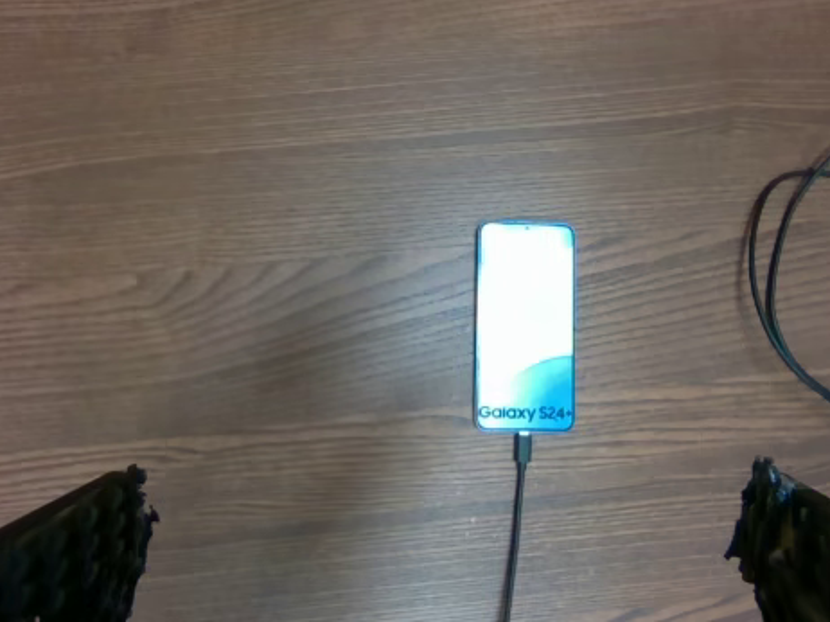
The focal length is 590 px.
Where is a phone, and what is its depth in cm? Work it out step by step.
Location: (525, 250)
Opposite edges: (524, 222), (524, 430)
Span in pixels = 430 − 222 = 208 px
Actual span ≈ 15.8 cm
Depth = focal length × actual span ÷ span in pixels = 590 × 15.8 ÷ 208 = 44.8 cm
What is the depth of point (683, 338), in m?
0.460
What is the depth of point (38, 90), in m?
0.445
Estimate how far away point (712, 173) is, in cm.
47.5
